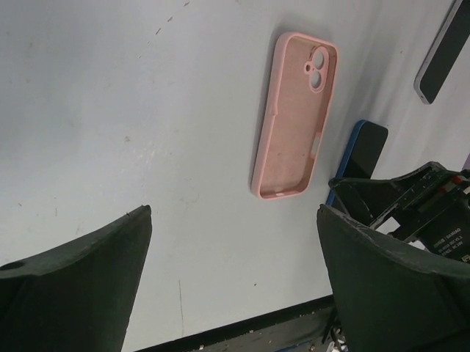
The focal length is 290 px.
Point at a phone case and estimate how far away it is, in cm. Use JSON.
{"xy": [302, 77], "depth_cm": 26.7}
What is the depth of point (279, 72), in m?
0.241
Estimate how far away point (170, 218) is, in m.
0.234
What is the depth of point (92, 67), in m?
0.167
